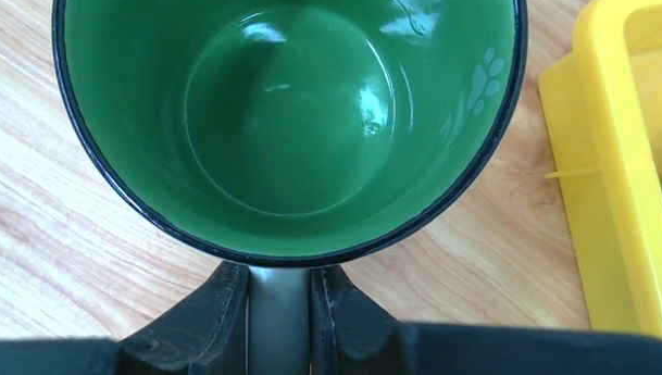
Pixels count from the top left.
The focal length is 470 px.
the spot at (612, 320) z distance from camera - 20.9 cm
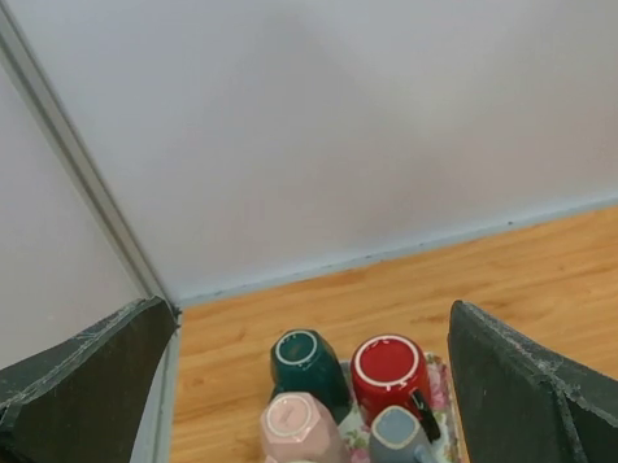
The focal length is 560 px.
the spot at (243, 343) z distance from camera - 80.1 cm
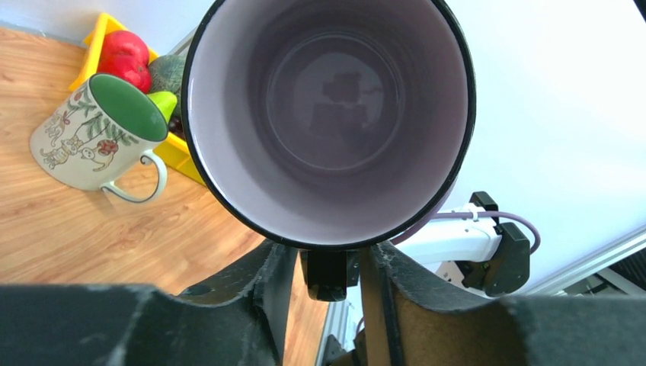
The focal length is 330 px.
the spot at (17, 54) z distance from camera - 44.2 cm
